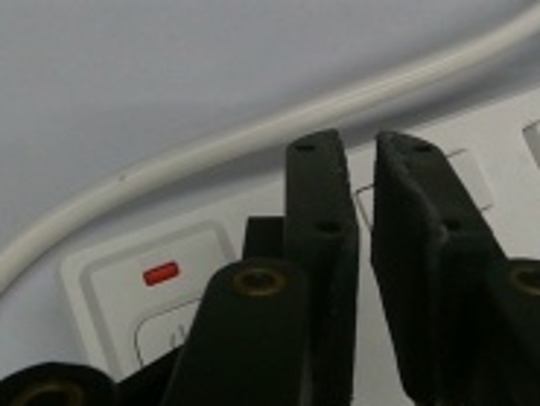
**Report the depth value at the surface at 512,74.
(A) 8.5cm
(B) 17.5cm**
(B)

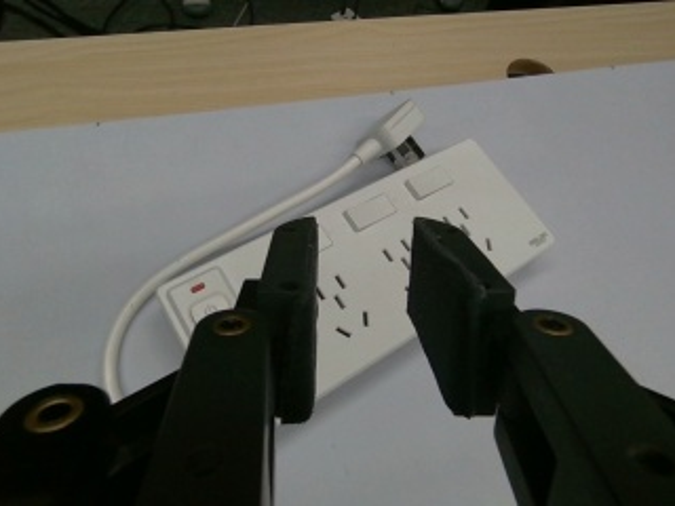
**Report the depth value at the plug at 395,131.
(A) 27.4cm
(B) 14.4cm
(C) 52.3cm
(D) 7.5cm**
(A)

